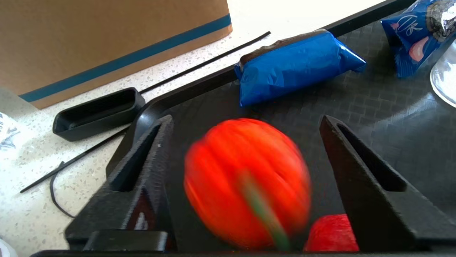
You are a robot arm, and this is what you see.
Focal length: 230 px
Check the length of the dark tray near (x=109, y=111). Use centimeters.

approx. 10.5 cm

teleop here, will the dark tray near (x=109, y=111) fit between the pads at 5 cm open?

yes

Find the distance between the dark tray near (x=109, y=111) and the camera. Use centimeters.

approx. 27.5 cm

